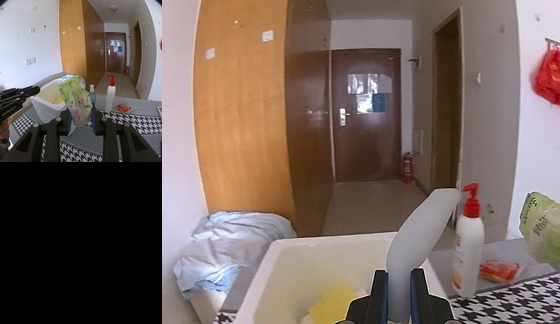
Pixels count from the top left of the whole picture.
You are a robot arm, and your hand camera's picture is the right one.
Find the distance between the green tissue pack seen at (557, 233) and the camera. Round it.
About 0.1 m
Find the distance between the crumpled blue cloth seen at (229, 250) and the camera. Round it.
About 1.1 m
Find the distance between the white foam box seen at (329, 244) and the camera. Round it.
About 0.3 m
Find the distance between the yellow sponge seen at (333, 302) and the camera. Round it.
About 0.3 m
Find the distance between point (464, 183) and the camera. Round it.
About 2.0 m
